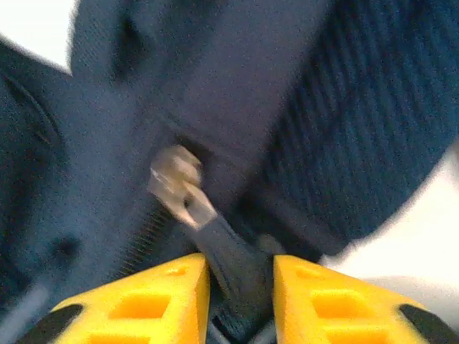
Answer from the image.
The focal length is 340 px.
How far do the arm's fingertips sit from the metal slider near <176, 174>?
around 0.033 m
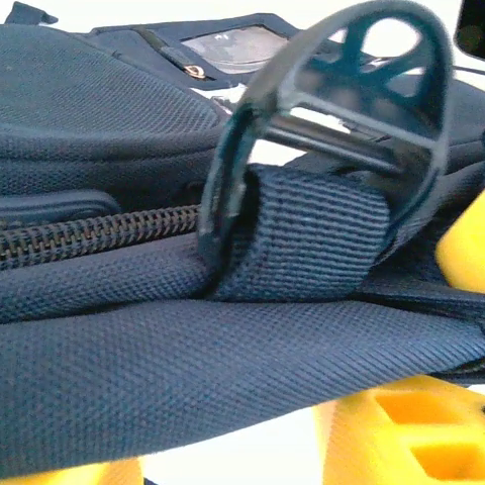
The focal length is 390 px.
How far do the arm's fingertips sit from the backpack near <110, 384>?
around 0.045 m
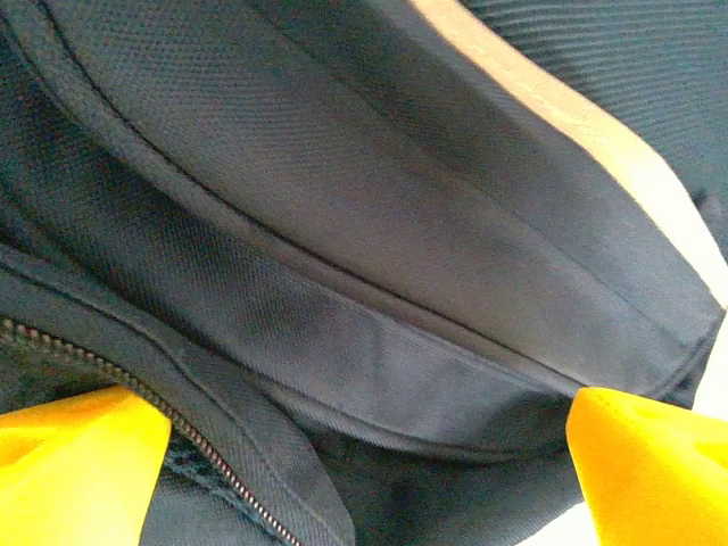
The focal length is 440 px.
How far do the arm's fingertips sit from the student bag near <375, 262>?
around 0.032 m
